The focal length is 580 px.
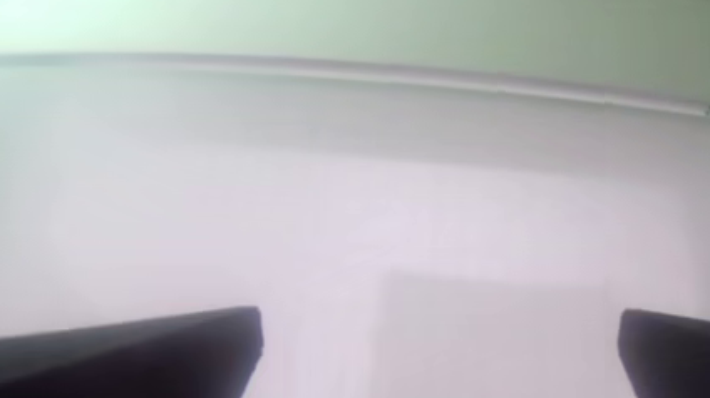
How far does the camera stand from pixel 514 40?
101.2 centimetres

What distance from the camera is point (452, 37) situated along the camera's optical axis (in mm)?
1015

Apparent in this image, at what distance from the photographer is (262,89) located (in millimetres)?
969

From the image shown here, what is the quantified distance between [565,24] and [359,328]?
72.6 centimetres

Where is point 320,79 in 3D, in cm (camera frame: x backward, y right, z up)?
(-97.7, -6.2, 20.5)

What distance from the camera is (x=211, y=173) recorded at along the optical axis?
86.8 centimetres

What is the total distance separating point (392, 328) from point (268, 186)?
28.5 cm

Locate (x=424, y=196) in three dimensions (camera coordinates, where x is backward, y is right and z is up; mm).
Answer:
(-837, 101, 4)

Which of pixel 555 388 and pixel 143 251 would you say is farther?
pixel 143 251

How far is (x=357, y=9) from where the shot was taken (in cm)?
106.1

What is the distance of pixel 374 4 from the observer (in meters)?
1.070

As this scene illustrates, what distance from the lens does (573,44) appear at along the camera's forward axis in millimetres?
1009

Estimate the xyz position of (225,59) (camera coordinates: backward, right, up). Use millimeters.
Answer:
(-993, -237, 246)

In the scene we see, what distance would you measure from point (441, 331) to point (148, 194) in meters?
0.480

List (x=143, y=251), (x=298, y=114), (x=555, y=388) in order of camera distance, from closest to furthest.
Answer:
(x=555, y=388)
(x=143, y=251)
(x=298, y=114)

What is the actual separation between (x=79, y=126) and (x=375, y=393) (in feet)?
2.227

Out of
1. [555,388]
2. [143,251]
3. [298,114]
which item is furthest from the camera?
[298,114]

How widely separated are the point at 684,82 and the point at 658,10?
229 mm

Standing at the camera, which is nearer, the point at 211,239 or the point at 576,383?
the point at 576,383

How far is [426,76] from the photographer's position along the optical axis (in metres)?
0.957

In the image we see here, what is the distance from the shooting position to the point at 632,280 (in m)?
0.741

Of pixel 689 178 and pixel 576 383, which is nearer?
pixel 576 383

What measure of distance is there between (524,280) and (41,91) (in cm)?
93.7
